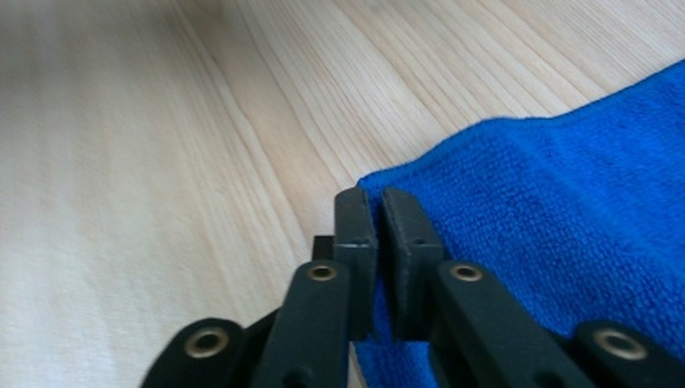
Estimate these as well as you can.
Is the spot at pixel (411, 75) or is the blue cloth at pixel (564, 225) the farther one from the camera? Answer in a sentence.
Of the pair the spot at pixel (411, 75) and the blue cloth at pixel (564, 225), the one farther out is the spot at pixel (411, 75).
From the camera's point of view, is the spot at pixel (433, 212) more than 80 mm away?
Yes
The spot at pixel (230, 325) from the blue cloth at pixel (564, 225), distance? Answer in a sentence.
As the crow flies, the spot at pixel (230, 325) to the blue cloth at pixel (564, 225) is 87 mm.
